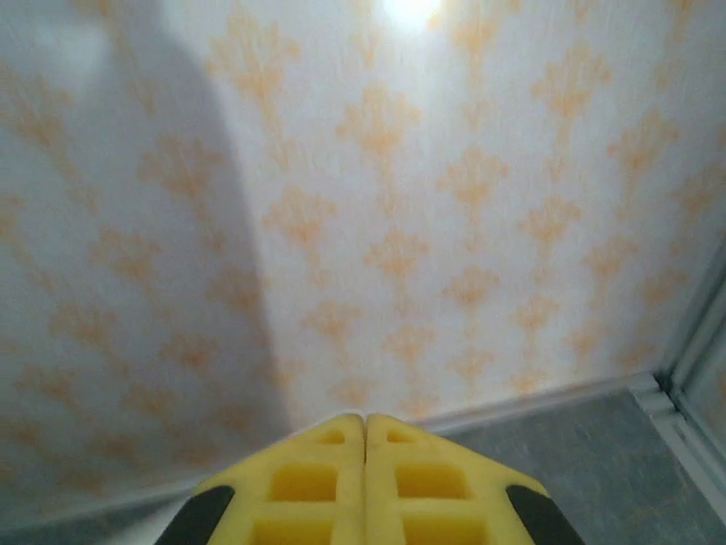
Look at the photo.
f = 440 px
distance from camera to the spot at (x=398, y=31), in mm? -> Maybe 275 millimetres.
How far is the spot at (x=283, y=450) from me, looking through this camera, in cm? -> Maybe 7.4 centimetres.
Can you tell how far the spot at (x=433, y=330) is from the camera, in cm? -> Estimated at 46.8 centimetres.
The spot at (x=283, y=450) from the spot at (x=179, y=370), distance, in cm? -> It's about 41.9 centimetres.
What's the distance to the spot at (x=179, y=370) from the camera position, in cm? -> About 44.7 centimetres from the camera.
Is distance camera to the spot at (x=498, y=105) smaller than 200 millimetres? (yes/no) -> no
